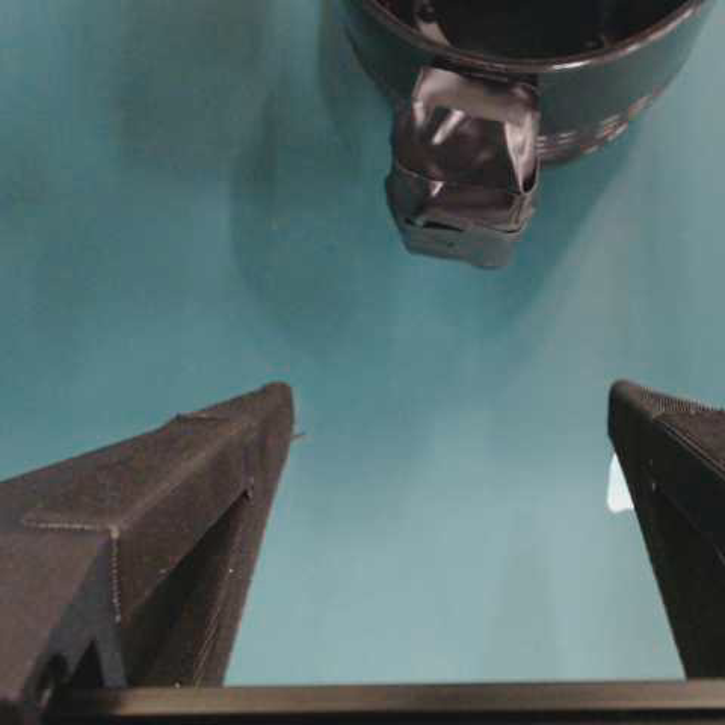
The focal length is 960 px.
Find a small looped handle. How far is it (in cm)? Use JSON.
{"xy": [461, 185], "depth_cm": 13.9}
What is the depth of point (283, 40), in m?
0.21
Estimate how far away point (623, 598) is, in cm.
19.9
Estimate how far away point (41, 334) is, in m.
0.20
